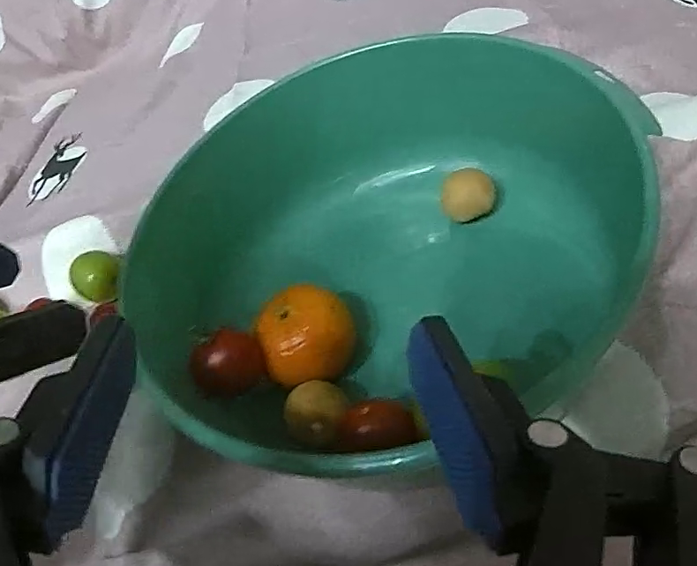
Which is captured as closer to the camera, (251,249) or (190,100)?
(251,249)

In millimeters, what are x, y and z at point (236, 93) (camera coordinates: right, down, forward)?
(-92, -155, 419)

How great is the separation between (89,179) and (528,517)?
438 mm

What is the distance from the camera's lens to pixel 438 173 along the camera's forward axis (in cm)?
27.6

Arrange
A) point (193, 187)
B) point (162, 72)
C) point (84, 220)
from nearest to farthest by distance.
point (193, 187)
point (84, 220)
point (162, 72)

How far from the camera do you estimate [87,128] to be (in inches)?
19.06

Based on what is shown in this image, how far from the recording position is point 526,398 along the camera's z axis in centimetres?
12.3

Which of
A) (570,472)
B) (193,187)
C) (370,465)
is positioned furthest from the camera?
(193,187)

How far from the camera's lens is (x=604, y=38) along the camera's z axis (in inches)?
12.21

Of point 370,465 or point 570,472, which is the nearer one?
point 570,472

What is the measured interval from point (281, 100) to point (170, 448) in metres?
0.173

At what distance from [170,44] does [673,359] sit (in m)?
0.561

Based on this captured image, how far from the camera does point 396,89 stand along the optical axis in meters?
0.260

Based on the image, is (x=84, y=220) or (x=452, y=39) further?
(x=84, y=220)

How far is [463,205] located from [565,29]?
179 millimetres

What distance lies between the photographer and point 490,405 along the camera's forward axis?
0.298ft

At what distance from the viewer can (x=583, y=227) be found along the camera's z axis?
222 mm

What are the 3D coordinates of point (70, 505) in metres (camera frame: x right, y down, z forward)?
(-0.042, 0.037, 0.072)

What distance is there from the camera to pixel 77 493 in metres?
0.075

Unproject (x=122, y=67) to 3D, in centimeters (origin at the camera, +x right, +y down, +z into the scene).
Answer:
(-26.6, -25.1, 56.1)

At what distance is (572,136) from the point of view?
8.42 inches

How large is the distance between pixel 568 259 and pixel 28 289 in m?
0.346

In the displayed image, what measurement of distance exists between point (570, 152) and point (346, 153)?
11.9 cm
